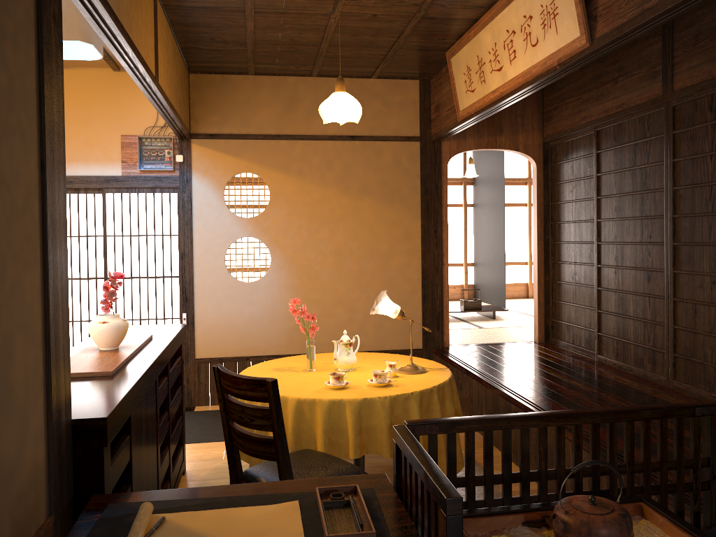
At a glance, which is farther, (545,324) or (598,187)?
(545,324)

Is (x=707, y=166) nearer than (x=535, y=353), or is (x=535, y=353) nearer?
(x=707, y=166)

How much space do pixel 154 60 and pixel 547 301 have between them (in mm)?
4314

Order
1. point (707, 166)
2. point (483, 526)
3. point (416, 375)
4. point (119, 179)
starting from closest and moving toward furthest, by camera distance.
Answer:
point (483, 526) → point (416, 375) → point (707, 166) → point (119, 179)

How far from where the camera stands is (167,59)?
425 cm

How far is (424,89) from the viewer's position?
5963 millimetres

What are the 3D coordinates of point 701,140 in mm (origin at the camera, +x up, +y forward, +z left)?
(711, 4017, -2227)

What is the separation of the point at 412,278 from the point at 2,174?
4.74m

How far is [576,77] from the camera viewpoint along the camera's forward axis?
5523 mm

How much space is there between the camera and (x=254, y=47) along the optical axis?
4933 millimetres

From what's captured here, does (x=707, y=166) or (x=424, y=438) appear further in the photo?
(x=707, y=166)

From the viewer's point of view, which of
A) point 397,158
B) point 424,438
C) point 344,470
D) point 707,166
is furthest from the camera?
point 397,158

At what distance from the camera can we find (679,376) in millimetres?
4273

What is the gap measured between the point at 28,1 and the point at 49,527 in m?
1.43

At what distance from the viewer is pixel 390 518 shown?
5.40ft

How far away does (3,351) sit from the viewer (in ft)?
4.78

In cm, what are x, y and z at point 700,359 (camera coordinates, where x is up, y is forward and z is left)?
(-71, 407, -225)

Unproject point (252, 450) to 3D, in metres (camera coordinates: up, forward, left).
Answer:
(-0.85, 2.64, 0.45)

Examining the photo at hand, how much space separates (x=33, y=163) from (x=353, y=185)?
4.30 metres

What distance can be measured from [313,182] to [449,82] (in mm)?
1529

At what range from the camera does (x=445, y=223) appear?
6.03 meters

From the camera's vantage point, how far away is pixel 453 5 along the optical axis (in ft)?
13.4

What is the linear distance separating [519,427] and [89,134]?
189 inches
